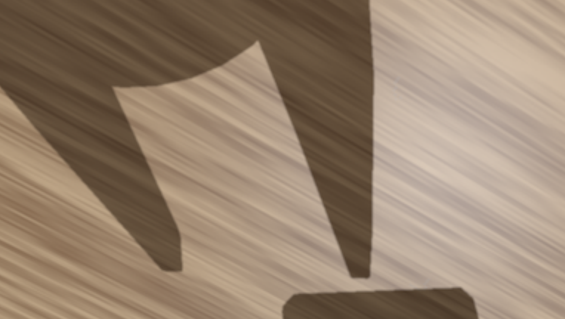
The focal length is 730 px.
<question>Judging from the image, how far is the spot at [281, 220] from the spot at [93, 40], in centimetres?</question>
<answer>3.8 centimeters</answer>
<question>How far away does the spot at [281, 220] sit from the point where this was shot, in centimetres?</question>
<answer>11.5 centimeters</answer>
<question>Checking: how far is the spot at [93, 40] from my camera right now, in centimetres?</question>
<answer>10.7 centimeters</answer>
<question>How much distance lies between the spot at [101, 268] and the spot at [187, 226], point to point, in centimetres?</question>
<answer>1.7 centimeters</answer>
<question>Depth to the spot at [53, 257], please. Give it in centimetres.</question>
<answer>12.2 centimeters</answer>
